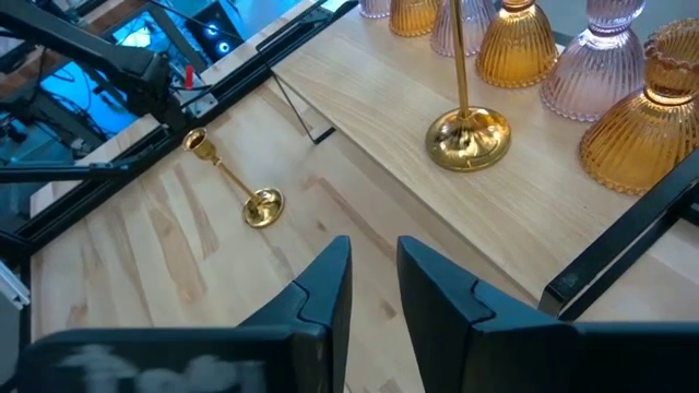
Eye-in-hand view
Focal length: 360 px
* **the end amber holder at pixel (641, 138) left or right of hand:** right
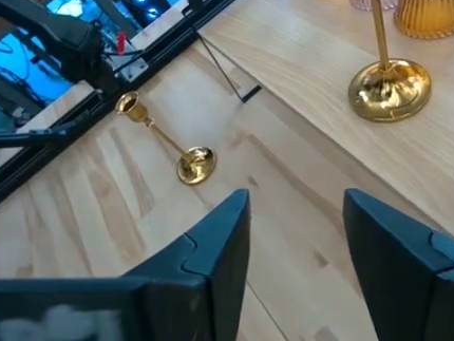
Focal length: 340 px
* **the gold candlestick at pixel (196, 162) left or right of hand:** left
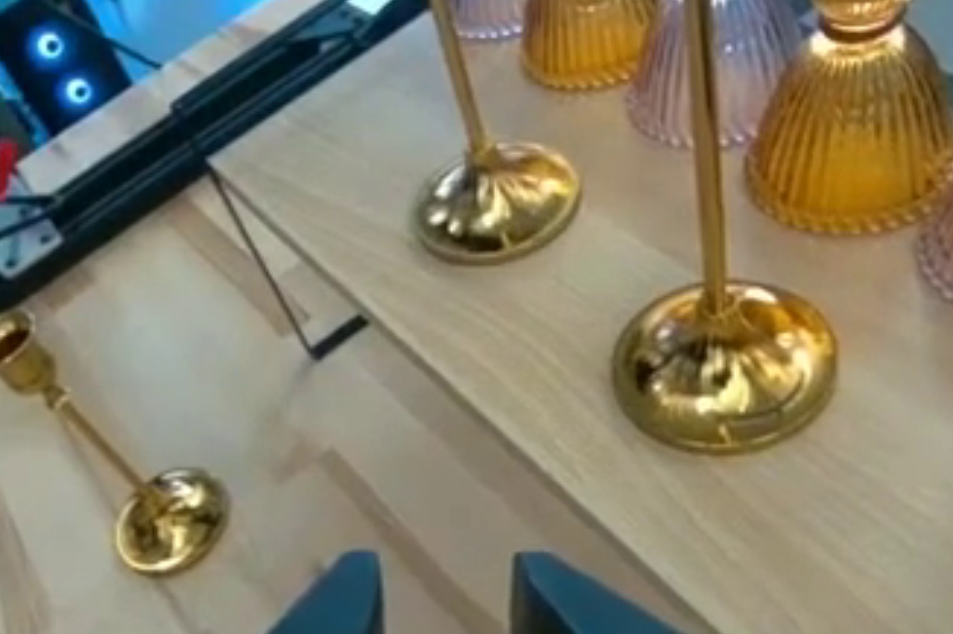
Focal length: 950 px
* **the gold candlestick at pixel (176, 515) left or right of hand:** left
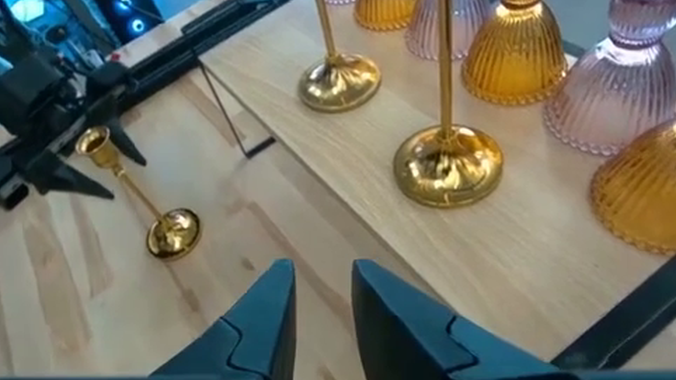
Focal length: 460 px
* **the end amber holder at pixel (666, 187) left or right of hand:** right
